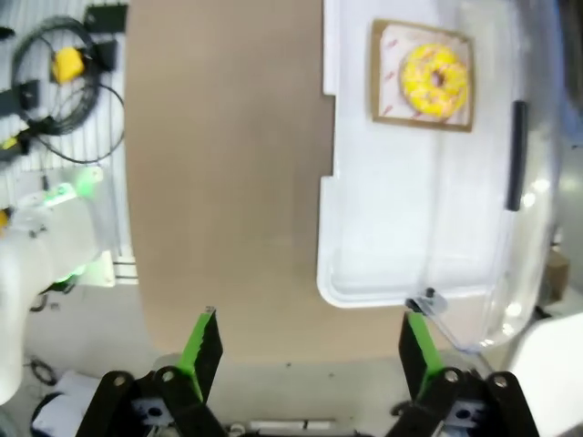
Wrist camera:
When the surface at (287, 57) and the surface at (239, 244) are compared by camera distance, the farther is the surface at (239, 244).
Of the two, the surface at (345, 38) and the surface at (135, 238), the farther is the surface at (135, 238).
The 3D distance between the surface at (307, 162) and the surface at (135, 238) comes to 25.7 cm.
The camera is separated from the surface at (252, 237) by 43.3 cm.
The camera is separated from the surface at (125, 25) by 44.7 cm.
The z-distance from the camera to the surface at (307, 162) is 40.9 cm.
